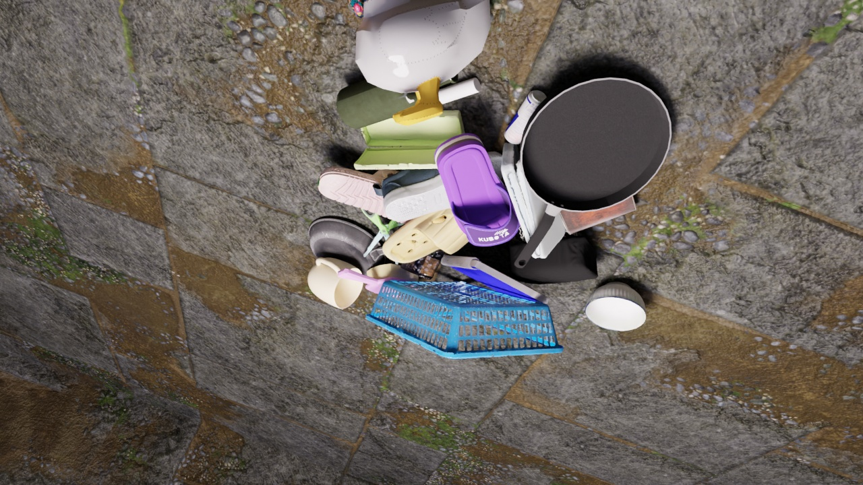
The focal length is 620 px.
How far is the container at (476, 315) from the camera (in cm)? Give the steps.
Edge pixels: (366, 318), (552, 323)
Real size across the line of sight ≈ 36.8 cm
Size in the image = √((552 - 366)² + (323 - 318)²) = 186 px
Distance from the camera = focal length × real size / size in the image = 620 × 36.8 / 186 = 122.7 cm
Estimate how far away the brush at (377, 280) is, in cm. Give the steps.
Edge pixels: (340, 278), (408, 271)
Real size across the line of sight ≈ 14.8 cm
Size in the image = √((408 - 340)² + (278 - 271)²) = 68 px
Distance from the camera = focal length × real size / size in the image = 620 × 14.8 / 68 = 134.9 cm
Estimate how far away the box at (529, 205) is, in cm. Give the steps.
Edge pixels: (507, 142), (524, 267)
Real size across the line of sight ≈ 21.6 cm
Size in the image = √((524 - 507)² + (267 - 142)²) = 126 px
Distance from the camera = focal length × real size / size in the image = 620 × 21.6 / 126 = 106.3 cm
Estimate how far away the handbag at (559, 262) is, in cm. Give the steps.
Edge pixels: (510, 264), (596, 256)
Real size across the line of sight ≈ 16.7 cm
Size in the image = √((596 - 510)² + (264 - 256)²) = 86 px
Distance from the camera = focal length × real size / size in the image = 620 × 16.7 / 86 = 120.4 cm
